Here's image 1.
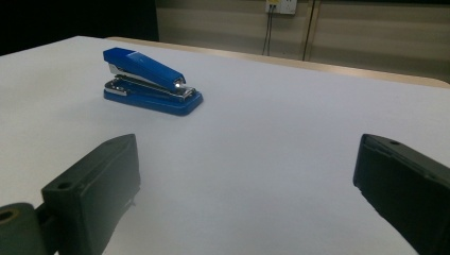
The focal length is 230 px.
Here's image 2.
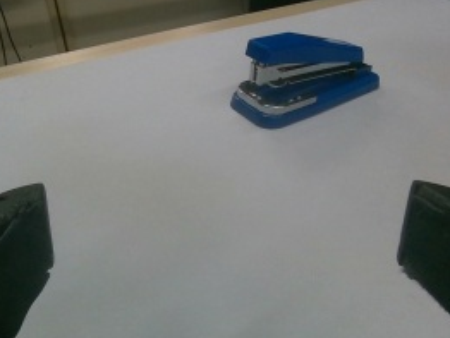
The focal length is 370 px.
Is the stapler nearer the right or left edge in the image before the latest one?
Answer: Left
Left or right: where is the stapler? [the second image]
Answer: Right
